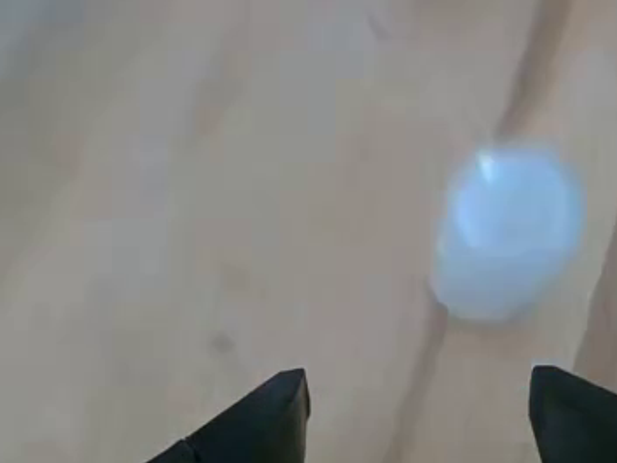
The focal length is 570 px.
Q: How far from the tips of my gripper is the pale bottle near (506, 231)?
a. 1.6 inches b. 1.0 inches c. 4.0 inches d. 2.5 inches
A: c.
